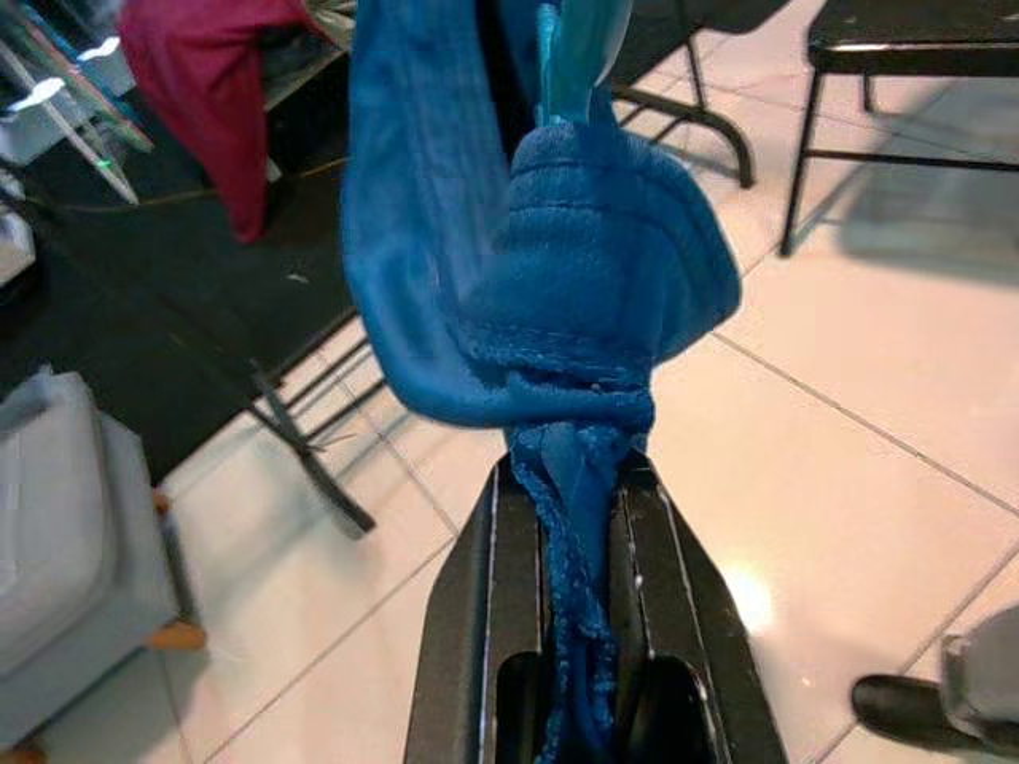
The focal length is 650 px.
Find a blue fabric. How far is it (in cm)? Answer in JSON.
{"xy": [526, 290], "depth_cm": 9.3}
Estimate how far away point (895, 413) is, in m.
0.86
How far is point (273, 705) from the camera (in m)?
0.92
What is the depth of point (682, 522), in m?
0.08
